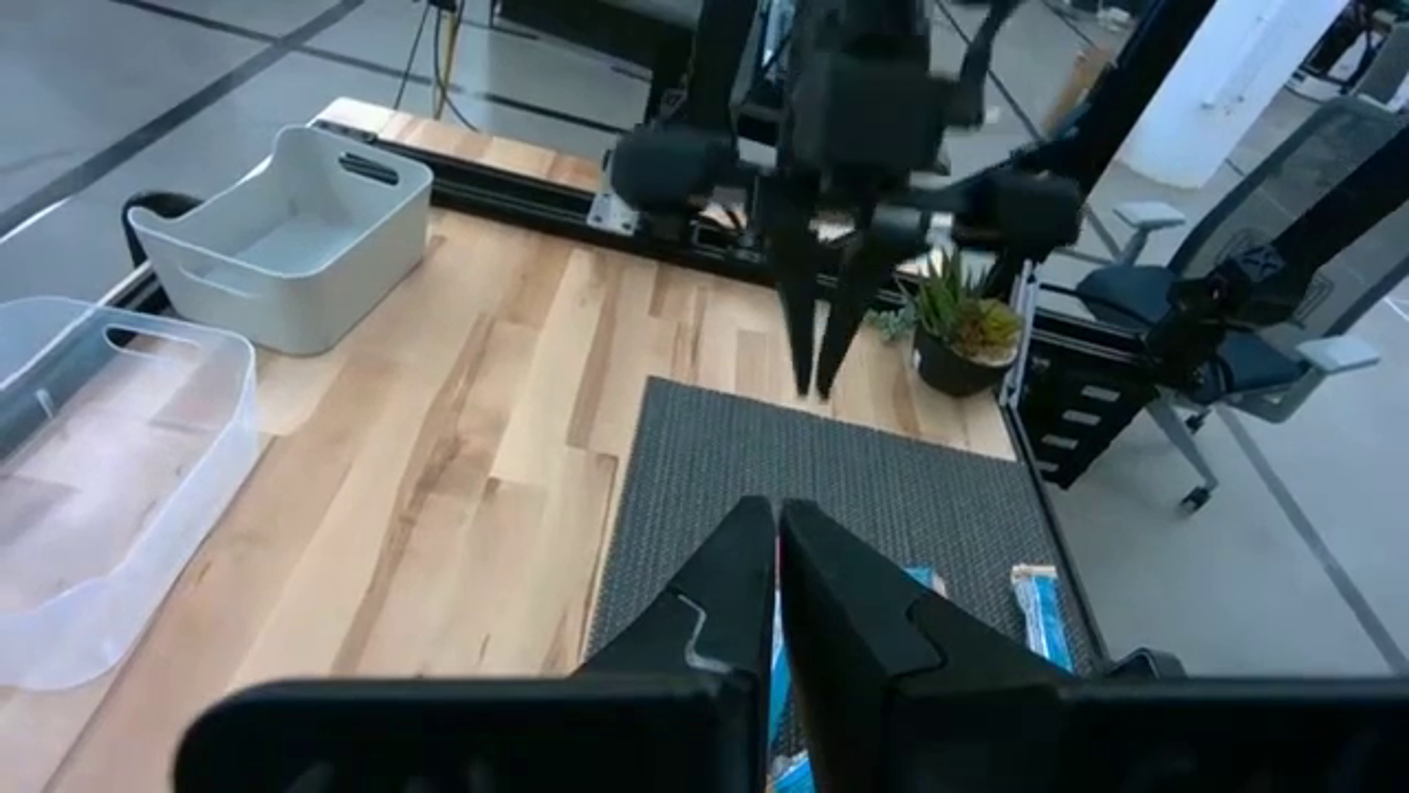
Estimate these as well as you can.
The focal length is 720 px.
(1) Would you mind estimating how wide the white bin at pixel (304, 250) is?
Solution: 22.2 cm
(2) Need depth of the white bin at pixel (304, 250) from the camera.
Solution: 62.2 cm
